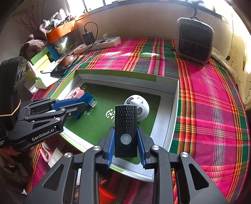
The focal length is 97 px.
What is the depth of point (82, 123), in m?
0.161
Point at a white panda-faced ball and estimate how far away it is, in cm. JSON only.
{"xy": [141, 108], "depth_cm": 13.2}
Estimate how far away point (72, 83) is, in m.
0.222
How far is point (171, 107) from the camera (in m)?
0.146
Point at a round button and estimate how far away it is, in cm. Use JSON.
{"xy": [126, 139], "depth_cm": 10.9}
